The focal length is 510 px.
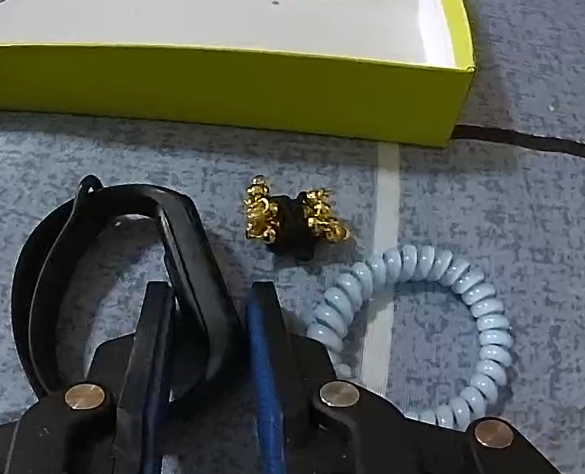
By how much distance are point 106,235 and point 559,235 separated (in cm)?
13.7

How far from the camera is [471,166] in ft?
0.512

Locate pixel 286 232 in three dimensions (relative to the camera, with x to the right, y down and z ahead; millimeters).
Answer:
(-1, -1, 133)

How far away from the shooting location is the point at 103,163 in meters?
0.149

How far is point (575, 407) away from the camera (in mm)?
117

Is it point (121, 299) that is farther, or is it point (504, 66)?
point (504, 66)

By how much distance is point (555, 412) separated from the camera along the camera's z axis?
4.61 inches

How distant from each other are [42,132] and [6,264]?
0.164 feet

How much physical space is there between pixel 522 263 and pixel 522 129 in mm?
54

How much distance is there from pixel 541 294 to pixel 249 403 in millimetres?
86

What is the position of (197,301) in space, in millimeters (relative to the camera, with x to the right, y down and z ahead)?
(-21, 15, 112)

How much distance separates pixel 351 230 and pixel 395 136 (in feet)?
0.116

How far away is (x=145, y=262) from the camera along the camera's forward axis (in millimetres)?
134

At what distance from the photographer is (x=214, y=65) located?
0.134 meters

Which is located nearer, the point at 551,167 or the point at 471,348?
the point at 471,348

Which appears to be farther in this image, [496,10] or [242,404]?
[496,10]

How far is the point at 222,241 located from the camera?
0.455 ft

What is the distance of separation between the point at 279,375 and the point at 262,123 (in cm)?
9.0

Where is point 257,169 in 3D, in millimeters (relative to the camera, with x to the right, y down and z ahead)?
(-11, -20, 152)

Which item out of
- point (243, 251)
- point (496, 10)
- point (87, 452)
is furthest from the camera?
point (496, 10)

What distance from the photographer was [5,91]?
5.76 inches

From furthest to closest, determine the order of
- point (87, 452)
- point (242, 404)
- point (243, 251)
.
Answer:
point (243, 251)
point (242, 404)
point (87, 452)

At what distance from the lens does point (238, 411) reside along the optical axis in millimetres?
115
